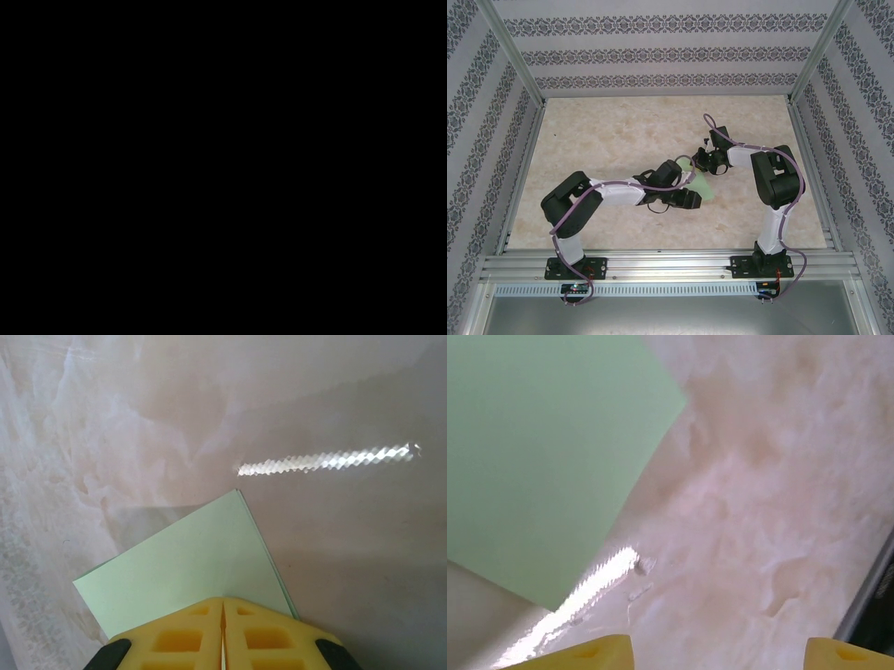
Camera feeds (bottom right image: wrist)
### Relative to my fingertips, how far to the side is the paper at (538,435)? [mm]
54 to the left

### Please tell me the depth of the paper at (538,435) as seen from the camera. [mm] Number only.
108

